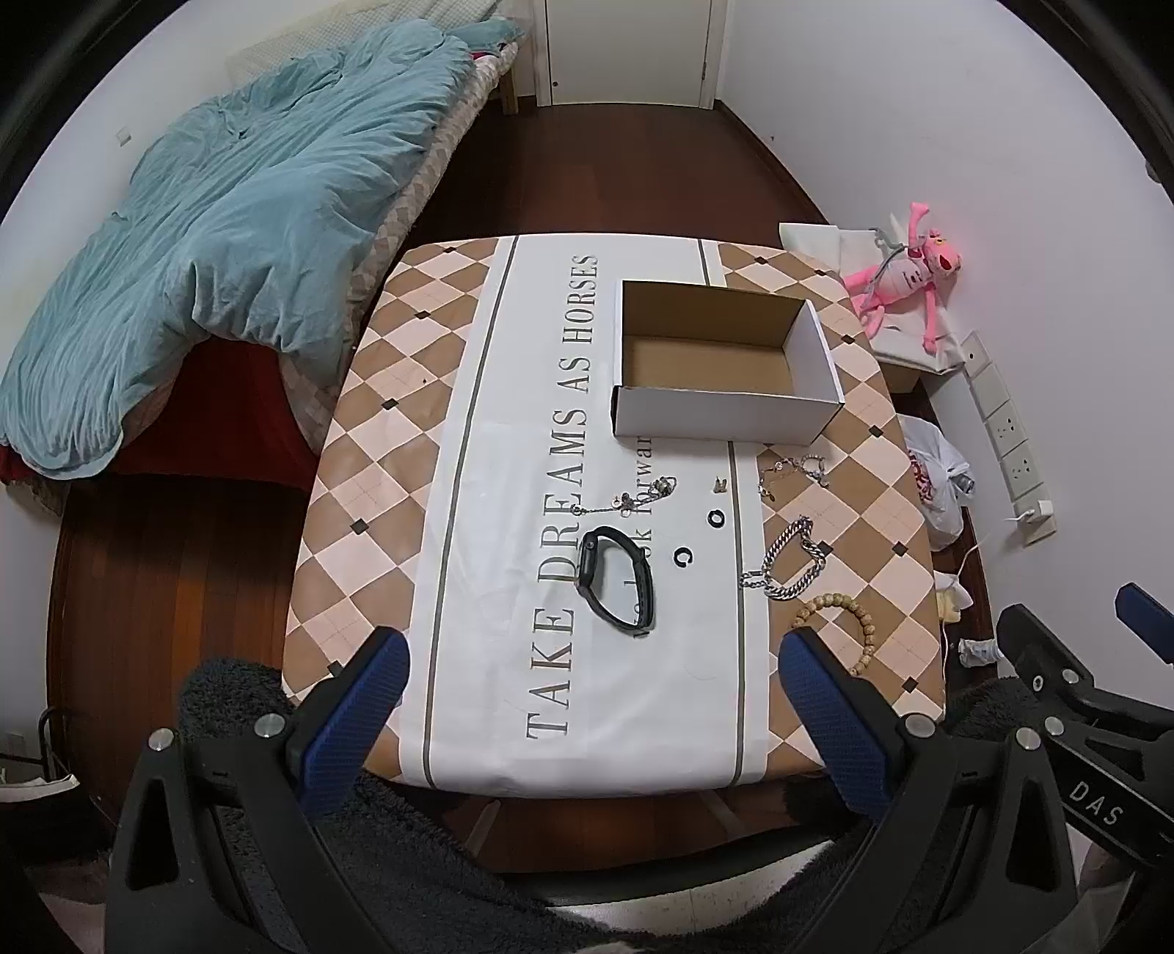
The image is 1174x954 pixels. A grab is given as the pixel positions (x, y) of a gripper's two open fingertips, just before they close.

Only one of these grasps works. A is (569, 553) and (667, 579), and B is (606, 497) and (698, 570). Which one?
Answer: A

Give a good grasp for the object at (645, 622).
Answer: [[564, 567], [670, 593]]

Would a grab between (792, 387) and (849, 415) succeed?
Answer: Yes

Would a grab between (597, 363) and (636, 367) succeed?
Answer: Yes

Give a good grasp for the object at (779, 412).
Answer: [[589, 350], [645, 348]]

